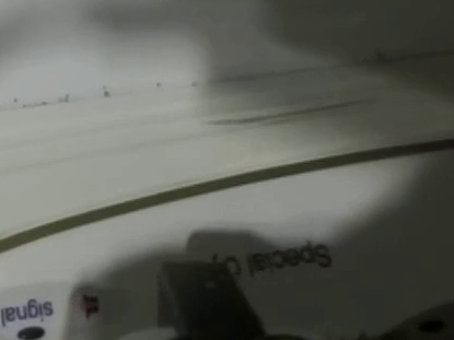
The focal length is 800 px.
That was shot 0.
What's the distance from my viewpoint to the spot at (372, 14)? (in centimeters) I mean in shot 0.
Approximately 22.0 cm.
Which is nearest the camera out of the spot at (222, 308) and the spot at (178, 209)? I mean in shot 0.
The spot at (222, 308) is closer to the camera.
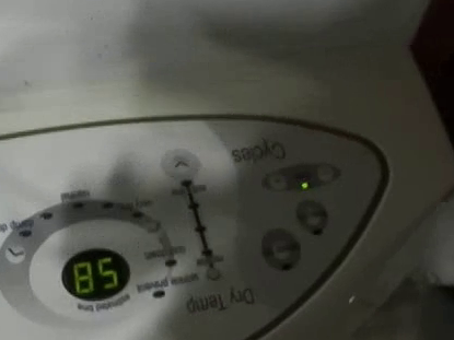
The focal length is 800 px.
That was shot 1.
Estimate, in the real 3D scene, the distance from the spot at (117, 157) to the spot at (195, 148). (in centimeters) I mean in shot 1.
Just about 4.4 cm.
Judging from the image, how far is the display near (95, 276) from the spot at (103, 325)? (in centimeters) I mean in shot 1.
Close to 2.4 cm.
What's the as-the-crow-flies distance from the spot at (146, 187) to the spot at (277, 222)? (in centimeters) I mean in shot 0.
It's about 3.4 cm.
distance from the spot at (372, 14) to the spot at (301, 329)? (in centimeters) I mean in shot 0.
Roughly 8.3 cm in a straight line.
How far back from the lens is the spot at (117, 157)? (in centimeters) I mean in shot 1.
40.9 cm or so.
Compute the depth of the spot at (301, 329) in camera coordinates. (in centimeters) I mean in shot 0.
Estimated at 19.7 cm.
